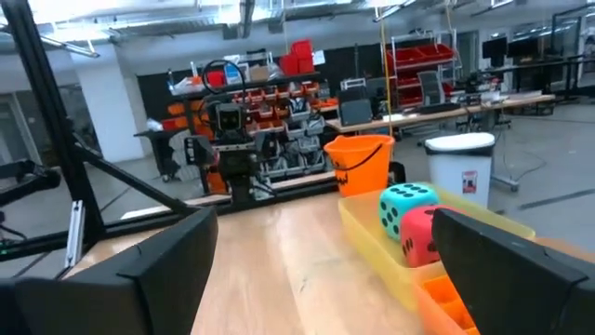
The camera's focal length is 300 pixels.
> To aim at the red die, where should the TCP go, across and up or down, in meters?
Right by 0.151 m / down by 0.188 m.
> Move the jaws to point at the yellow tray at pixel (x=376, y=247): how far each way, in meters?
Right by 0.096 m / down by 0.190 m.
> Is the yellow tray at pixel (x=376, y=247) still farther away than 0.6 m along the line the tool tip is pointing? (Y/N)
N.
